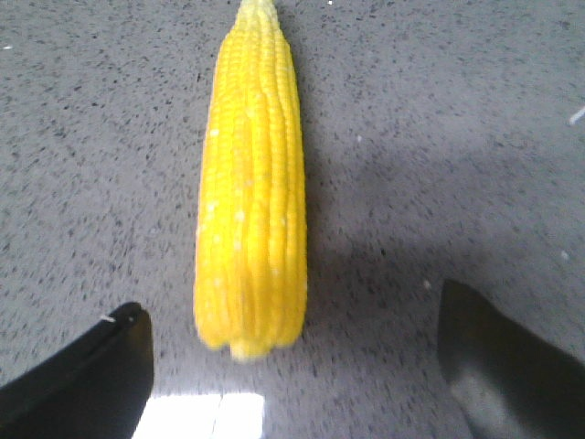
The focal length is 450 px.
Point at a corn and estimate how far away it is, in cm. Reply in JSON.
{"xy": [250, 253], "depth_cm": 19.0}
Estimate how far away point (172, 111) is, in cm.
25.2
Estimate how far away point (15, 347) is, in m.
0.22
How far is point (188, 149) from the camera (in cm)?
24.7
